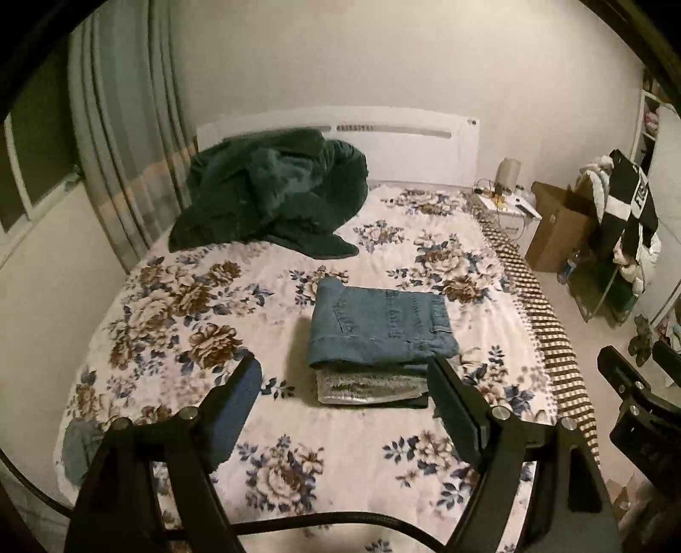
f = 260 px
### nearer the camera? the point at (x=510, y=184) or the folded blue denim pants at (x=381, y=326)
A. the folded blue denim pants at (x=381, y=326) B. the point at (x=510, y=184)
A

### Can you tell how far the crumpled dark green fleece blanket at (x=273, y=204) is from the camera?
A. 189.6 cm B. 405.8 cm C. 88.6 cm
C

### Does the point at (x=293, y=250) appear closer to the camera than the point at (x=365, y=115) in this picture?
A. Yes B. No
A

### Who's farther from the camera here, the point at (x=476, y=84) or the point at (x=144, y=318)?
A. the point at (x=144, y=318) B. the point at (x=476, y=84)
B

